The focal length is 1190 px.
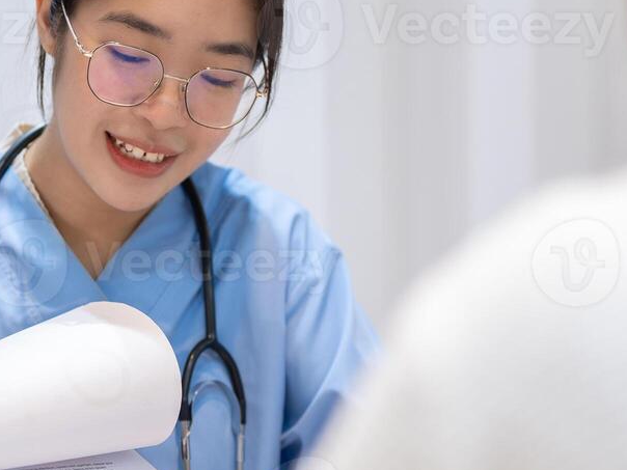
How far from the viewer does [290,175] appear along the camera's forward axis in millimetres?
1842

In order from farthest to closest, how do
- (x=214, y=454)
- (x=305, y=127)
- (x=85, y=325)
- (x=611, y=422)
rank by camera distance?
(x=305, y=127), (x=214, y=454), (x=85, y=325), (x=611, y=422)

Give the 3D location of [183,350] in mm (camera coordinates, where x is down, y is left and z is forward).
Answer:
(125, 140, 1284)

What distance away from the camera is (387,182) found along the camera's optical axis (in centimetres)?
189

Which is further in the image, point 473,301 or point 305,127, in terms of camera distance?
point 305,127

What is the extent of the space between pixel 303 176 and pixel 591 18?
1.82ft

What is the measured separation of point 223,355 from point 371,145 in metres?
0.70

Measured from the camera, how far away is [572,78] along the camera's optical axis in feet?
6.49

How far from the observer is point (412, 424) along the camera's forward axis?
341 mm

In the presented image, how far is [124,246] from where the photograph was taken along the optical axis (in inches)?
53.1

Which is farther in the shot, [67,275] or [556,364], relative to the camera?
[67,275]

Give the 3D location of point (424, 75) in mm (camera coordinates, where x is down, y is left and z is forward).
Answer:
(-254, -177, 1901)

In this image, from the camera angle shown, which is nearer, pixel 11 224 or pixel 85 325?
pixel 85 325

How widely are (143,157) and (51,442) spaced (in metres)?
0.45

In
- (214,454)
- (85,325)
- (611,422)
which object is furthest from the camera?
(214,454)

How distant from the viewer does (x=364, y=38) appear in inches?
73.7

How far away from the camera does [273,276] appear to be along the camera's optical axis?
4.41 feet

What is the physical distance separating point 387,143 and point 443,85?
13 cm

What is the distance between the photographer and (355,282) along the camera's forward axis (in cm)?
192

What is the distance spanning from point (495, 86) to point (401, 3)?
204mm

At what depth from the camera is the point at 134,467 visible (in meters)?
1.01

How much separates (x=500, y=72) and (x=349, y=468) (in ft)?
5.33

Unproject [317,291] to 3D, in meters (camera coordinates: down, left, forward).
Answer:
(0.06, 0.00, 1.36)
